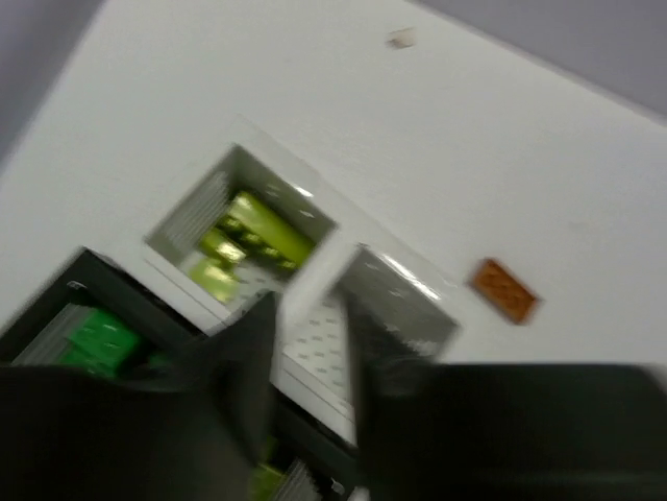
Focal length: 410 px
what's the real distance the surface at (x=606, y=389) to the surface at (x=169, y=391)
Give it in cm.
Somewhere around 5.9 cm.
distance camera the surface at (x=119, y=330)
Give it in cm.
23.5 cm from the camera.
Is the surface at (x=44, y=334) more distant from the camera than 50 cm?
no
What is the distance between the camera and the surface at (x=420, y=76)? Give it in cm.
41.8 cm.
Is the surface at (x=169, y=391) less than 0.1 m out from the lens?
yes
